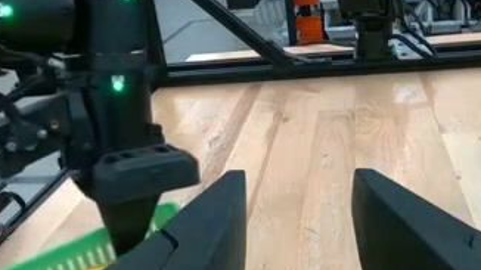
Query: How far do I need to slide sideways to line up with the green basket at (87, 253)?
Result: Estimate: 12.8 centimetres to the left.
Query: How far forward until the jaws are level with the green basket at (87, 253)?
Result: 18.4 centimetres ahead.
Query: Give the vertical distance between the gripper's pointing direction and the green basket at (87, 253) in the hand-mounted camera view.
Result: Looks like 16.1 centimetres down.
